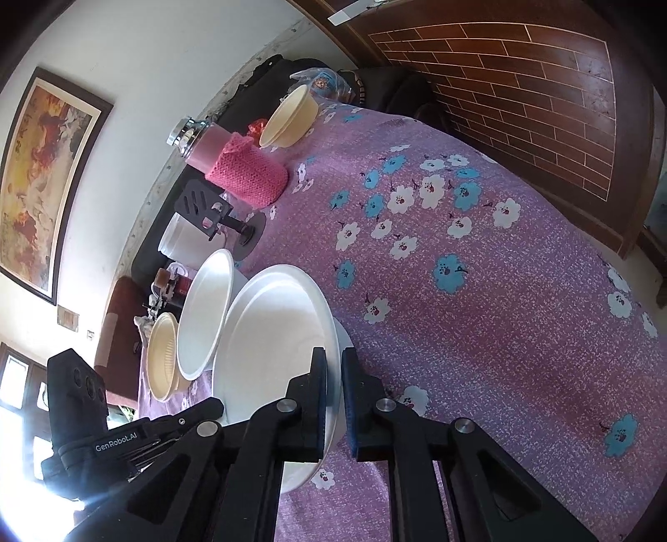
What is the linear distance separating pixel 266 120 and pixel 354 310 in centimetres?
107.2

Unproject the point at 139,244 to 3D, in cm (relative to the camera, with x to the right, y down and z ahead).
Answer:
(-143.6, -33.2, 153.5)

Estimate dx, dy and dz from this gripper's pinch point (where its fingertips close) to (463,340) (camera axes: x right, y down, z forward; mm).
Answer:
(75, -7, 1)

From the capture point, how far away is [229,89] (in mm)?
1121

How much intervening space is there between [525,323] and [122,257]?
2.259 meters

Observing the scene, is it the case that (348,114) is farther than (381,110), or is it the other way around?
(381,110)

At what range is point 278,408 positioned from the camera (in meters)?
0.077

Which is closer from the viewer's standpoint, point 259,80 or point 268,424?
point 268,424

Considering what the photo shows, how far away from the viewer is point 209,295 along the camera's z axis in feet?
1.033

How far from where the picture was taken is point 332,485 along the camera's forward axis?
5.70 inches

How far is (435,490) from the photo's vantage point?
4.3 centimetres

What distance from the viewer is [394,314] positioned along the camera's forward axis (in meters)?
0.169

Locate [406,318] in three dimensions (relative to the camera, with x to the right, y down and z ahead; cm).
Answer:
(5.0, 2.0, 16.1)

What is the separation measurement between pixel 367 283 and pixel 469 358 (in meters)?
0.095

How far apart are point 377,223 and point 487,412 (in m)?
0.160

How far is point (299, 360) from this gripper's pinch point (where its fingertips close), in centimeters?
5.9

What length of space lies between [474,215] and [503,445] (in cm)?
13.8

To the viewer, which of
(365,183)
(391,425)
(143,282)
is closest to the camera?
(391,425)

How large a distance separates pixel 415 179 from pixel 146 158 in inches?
70.17

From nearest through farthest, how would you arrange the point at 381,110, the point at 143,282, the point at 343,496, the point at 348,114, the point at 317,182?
the point at 343,496, the point at 317,182, the point at 348,114, the point at 381,110, the point at 143,282

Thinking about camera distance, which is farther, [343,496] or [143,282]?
[143,282]

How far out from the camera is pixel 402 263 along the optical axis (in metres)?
0.174

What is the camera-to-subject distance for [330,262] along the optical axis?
0.229 metres

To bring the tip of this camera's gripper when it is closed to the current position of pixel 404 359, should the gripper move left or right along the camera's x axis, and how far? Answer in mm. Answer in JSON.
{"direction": "right", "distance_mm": 46}

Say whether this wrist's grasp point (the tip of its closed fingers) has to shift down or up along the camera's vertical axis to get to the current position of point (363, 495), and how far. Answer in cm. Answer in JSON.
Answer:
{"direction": "down", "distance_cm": 10.2}

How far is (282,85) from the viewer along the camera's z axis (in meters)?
1.017

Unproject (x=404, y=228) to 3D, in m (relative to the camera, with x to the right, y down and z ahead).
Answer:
(0.056, -0.045, 0.182)
